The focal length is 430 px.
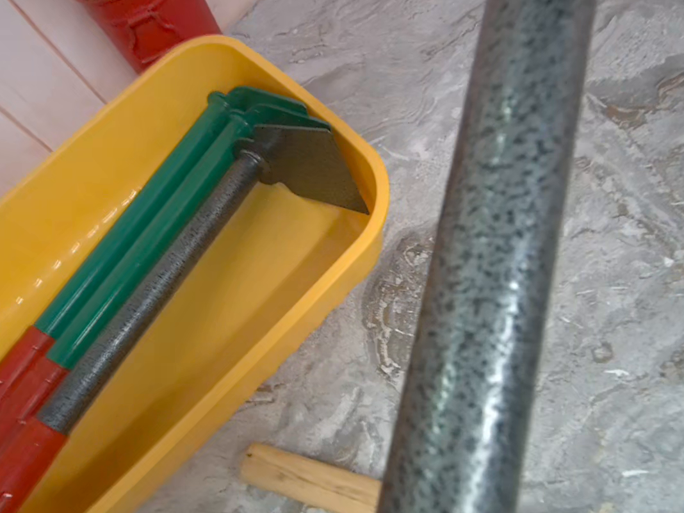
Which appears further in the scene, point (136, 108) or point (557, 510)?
point (136, 108)

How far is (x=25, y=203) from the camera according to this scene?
0.34 m

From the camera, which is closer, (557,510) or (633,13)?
(557,510)

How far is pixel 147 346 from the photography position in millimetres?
338

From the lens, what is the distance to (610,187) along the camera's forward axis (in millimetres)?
309

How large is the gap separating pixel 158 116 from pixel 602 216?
1.155 ft

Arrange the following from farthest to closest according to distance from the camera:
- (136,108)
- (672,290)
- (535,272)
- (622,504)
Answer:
(136,108) > (672,290) > (622,504) > (535,272)

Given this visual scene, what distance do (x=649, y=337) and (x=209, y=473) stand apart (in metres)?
0.30

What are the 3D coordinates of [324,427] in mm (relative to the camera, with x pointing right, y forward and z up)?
(-12, 287, -110)

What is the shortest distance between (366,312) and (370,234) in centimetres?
7.4

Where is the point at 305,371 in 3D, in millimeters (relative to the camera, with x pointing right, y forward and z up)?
(-26, 305, -78)

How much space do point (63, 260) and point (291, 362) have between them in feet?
0.75

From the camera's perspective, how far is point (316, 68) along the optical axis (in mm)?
419

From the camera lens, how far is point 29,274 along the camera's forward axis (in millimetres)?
372

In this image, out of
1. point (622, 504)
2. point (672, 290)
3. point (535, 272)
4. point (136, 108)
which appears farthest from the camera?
point (136, 108)

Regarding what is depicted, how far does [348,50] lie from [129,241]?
0.837 ft

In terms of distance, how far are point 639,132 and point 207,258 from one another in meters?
0.34

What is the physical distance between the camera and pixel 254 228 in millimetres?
360

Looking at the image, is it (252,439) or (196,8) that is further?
(196,8)

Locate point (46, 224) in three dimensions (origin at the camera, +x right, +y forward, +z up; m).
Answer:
(-0.244, 0.362, 0.023)

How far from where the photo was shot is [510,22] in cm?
8.4

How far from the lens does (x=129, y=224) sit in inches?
12.88

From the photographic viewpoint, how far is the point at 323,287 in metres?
0.25
